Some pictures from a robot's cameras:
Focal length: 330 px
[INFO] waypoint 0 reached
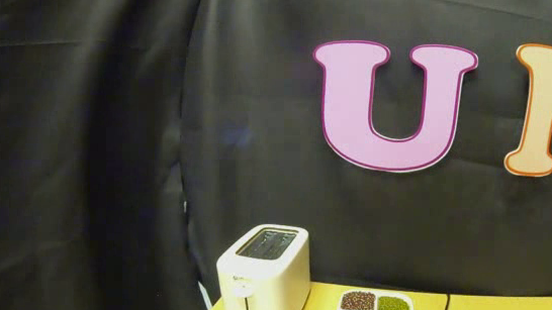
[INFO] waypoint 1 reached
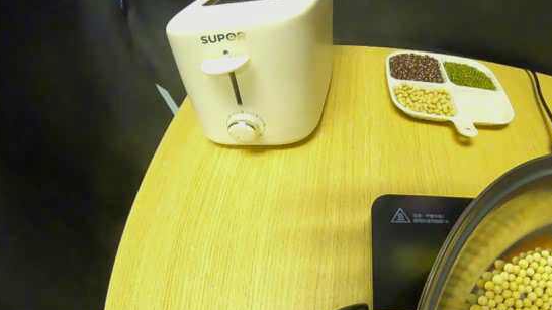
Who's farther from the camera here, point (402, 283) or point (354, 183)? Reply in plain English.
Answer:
Point (354, 183), I'd say.
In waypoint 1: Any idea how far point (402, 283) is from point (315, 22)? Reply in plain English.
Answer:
That's roughly 237 millimetres.
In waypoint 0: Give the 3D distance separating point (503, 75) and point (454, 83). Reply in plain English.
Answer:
Roughly 102 millimetres in a straight line.
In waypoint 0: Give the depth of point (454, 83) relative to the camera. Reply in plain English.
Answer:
Roughly 514 millimetres from the viewpoint.
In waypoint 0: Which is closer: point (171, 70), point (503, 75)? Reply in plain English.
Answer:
Point (503, 75) is the nearer one.
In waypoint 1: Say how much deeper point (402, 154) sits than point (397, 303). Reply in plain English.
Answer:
Something like 121 millimetres.
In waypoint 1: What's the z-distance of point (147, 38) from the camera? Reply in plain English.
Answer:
I'd estimate 507 millimetres.
